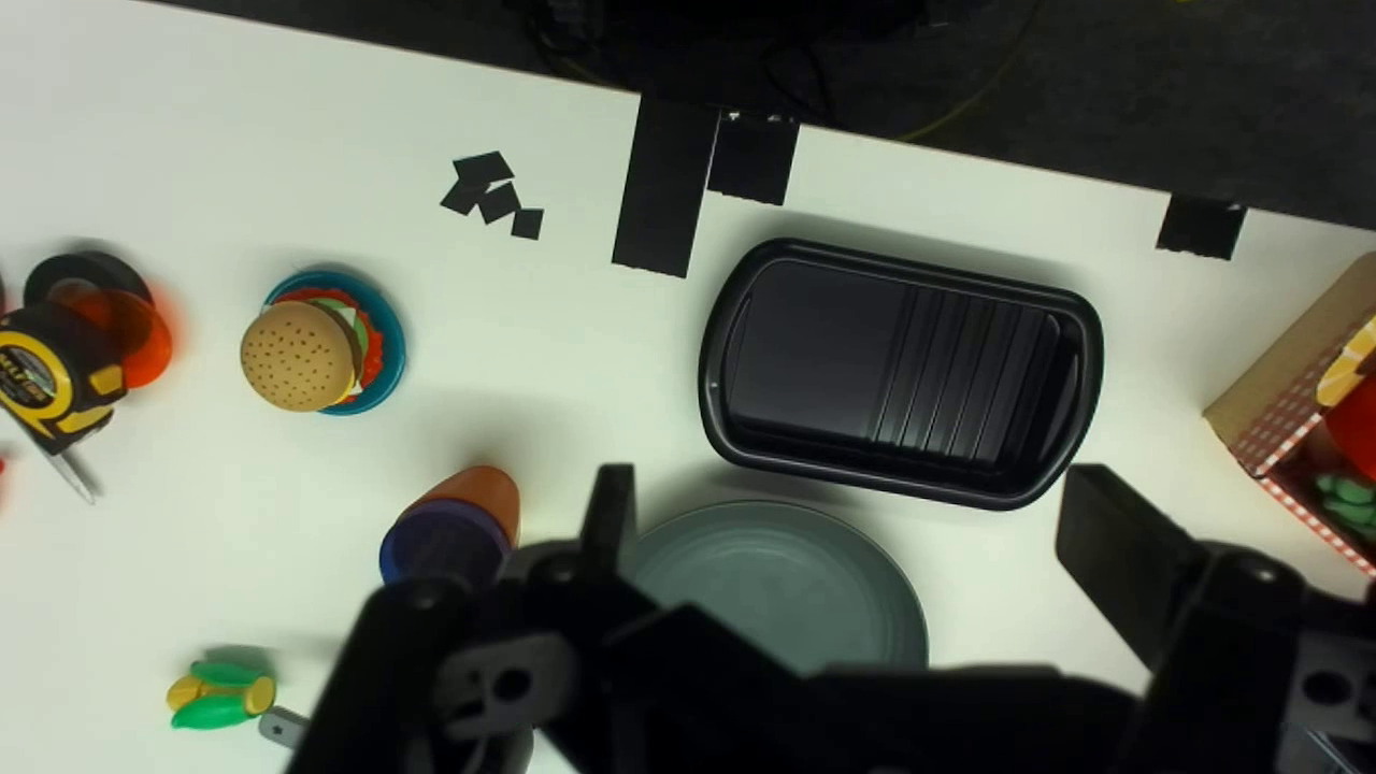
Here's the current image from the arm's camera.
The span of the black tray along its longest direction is twenty-six centimetres.
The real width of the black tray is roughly fifteen centimetres.
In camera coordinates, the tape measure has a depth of forty-six centimetres.
